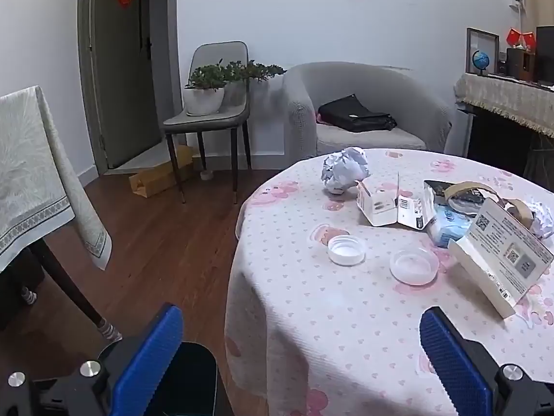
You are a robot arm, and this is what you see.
Is the white plastic lid at (346, 250) wider than a width of 0.019 metres? Answer yes or no. -> Yes
hey, quick one: which side does the small carton at (386, 202) need to scoot toward to be centred horizontally in the picture? -> Left
What displacement of the small carton at (386, 202), in camera-frame left/right, up/down and forward/back, would make it coincide with the white plastic lid at (346, 250)? Report lengths in metres. A rough figure will do. -> Left 0.06 metres, down 0.05 metres and back 0.07 metres
